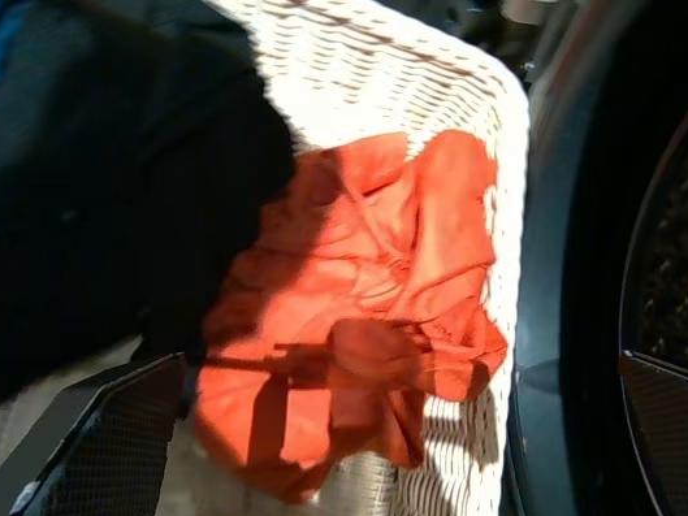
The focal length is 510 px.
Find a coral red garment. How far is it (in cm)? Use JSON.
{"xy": [349, 317], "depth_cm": 26.9}
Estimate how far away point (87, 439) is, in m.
0.07
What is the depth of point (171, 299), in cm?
25.5
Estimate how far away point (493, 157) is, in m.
0.29
